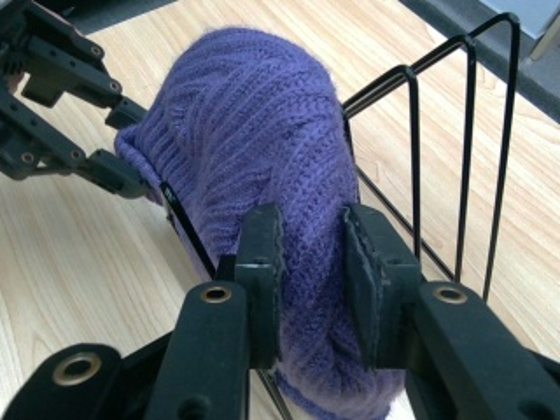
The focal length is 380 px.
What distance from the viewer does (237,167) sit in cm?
12.9

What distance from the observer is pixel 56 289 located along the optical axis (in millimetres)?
277

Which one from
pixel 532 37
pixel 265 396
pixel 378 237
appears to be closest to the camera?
pixel 378 237

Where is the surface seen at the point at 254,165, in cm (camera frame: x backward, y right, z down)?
(-12.2, -0.8, -1.4)

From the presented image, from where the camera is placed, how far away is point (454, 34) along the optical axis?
133.6 cm

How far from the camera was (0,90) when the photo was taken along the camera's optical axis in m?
0.176

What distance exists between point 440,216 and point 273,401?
0.191 metres

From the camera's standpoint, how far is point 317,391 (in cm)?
10.5

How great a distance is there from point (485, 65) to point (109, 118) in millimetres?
1335

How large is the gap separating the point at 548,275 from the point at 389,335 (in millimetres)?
278

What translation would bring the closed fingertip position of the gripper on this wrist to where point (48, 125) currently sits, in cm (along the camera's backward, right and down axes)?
(-7.4, -12.3, -5.1)

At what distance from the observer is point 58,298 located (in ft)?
0.898

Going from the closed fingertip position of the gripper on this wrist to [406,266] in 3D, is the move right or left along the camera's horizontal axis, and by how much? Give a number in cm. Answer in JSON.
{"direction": "right", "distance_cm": 1.7}

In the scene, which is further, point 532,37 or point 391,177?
point 532,37

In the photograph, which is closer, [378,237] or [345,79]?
[378,237]

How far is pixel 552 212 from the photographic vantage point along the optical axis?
1.026 ft

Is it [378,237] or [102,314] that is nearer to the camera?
[378,237]

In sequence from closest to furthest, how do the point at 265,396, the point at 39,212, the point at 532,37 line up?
the point at 265,396, the point at 39,212, the point at 532,37

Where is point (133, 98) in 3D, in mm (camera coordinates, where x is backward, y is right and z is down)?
(-364, -140, -107)

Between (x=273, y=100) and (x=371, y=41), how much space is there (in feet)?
1.119

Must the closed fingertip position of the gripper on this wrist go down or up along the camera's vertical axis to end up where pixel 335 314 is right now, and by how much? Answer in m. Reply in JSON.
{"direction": "down", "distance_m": 0.018}

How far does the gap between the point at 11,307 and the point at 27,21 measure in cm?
19.3

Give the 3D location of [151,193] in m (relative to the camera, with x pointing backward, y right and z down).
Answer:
(-0.225, -0.076, -0.010)

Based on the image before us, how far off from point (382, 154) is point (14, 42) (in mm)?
271

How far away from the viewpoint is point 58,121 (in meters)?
0.349

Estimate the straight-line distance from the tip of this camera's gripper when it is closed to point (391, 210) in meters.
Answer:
0.216

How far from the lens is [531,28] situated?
118.1 cm
